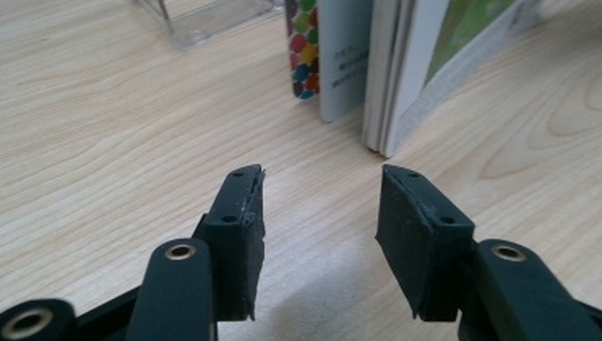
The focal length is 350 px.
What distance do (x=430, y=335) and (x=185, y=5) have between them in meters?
0.291

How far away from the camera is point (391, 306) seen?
120mm

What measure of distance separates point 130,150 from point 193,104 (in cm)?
4.4

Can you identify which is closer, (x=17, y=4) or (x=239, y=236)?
(x=239, y=236)

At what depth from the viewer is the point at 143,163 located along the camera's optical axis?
17.2 cm

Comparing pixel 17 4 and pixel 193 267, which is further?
pixel 17 4

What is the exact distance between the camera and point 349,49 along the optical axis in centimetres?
15.6

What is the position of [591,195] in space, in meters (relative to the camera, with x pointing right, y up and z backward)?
(0.116, -0.010, -0.144)

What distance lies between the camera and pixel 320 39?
14.4cm

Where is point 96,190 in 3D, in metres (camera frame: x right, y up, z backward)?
(-0.097, -0.010, -0.162)

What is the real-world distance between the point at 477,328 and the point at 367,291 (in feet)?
0.196

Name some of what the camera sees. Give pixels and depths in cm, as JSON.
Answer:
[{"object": "leaf book", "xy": [447, 28], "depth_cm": 14.4}]

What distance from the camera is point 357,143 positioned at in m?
0.172

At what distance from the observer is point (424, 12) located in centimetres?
12.2

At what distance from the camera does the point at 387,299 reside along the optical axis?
12.2cm

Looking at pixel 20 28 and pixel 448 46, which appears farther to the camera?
pixel 20 28

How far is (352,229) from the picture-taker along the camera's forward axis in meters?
0.141

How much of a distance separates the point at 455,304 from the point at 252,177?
55mm
